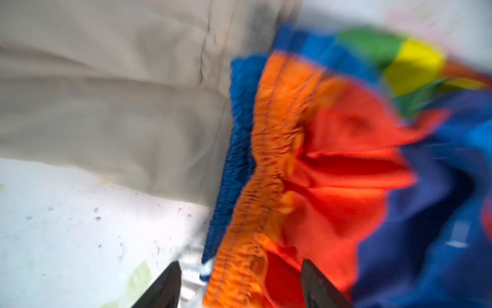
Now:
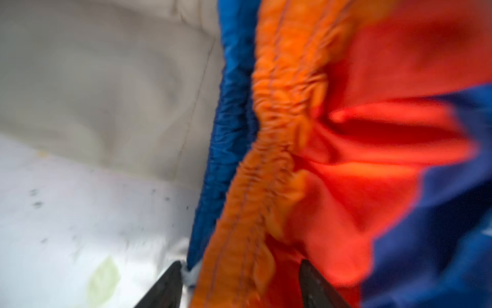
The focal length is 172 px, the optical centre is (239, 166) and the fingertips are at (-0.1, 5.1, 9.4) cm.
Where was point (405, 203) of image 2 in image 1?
[377, 217]
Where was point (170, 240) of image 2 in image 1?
[190, 247]
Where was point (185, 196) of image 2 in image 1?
[203, 214]
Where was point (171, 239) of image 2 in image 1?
[191, 246]
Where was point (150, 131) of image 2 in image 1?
[180, 166]
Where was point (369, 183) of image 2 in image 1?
[346, 201]
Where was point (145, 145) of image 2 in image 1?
[176, 176]
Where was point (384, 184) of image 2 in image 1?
[358, 202]
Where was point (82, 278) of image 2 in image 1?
[124, 277]
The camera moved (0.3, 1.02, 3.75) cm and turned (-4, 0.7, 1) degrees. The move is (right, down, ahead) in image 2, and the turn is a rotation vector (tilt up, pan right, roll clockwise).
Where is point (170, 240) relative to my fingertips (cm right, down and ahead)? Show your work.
Match in image 1: (190, 247)
Lens distortion: small
Without the rotation = (190, 247) rotated by (4, -0.7, -1) degrees = (190, 234)
Disparity in x = 190 − 170 = 20 px
Pixels from centre = 190 − 239 = -49 px
Depth = (focal length × move right − pixels from centre × move ahead) / disparity = (172 × 0.3 − (-49) × 3.75) / 20 = (51.6 − (-183.75)) / 20 = 235.35 / 20 = 11.8 cm
Right of the camera ≈ -4.7 cm
Down from the camera ≈ 4.7 cm
Offset = (right, down, depth) − fingertips = (-4.7, 4.7, 11.8) − (-0.1, 5.1, 9.4) = (-4.6, -0.4, 2.4) cm
Between the fingers? no
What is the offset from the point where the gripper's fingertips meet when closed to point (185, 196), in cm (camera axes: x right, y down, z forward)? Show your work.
Match in image 1: (203, 214)
Lens distortion: small
Without the rotation = (203, 214) rotated by (4, -0.7, -1) degrees = (202, 202)
Disparity in x = 202 − 185 = 17 px
Pixels from centre = 202 − 239 = -37 px
Depth = (focal length × move right − pixels from centre × move ahead) / disparity = (172 × 0.3 − (-37) × 3.75) / 17 = (51.6 − (-138.75)) / 17 = 190.35 / 17 = 11.2 cm
Right of the camera ≈ -3.5 cm
Down from the camera ≈ 1.8 cm
Offset = (right, down, depth) − fingertips = (-3.5, 1.8, 11.2) − (-0.1, 5.1, 9.4) = (-3.4, -3.3, 1.8) cm
Between the fingers? no
